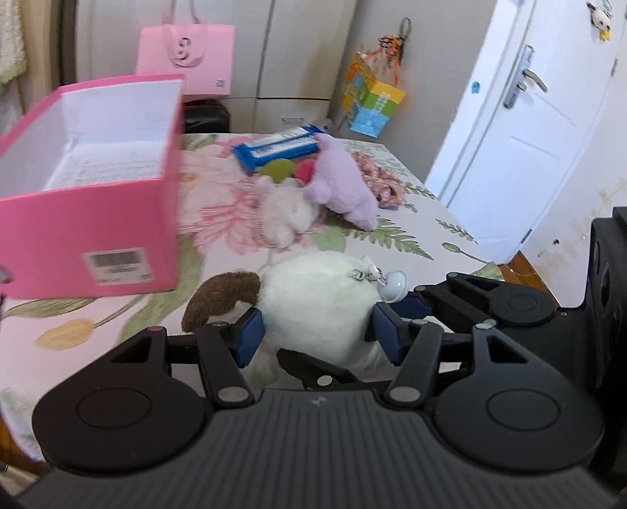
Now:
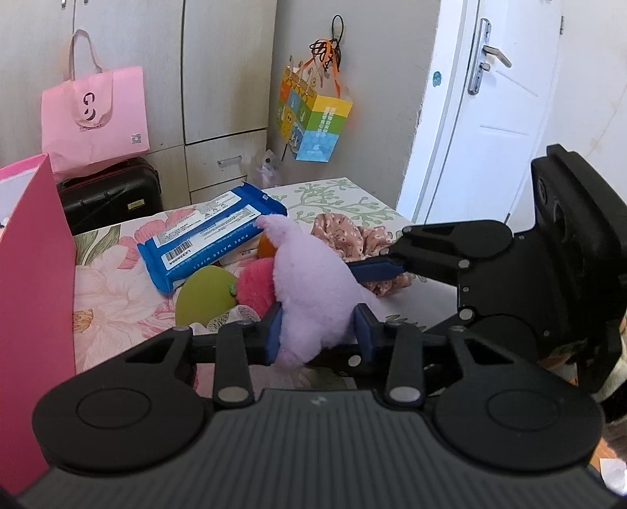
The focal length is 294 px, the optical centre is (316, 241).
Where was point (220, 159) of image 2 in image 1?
[285, 117]
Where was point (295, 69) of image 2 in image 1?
[363, 56]
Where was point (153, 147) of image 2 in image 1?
[231, 93]
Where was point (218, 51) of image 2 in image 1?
[301, 26]
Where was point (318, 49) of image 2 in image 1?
[385, 43]
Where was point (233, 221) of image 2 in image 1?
[301, 141]
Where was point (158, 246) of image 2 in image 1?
[249, 146]
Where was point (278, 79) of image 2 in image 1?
[347, 61]
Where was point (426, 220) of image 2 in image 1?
[449, 205]
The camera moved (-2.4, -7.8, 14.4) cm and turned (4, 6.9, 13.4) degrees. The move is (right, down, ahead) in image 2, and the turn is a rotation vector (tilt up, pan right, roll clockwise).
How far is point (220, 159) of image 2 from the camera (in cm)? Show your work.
Match in image 1: (285, 117)
Lens distortion: too large to triangulate
Estimated depth: about 102.8 cm
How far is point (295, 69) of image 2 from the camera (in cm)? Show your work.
Match in image 1: (363, 56)
Lens distortion: too large to triangulate
Estimated depth: about 74.1 cm
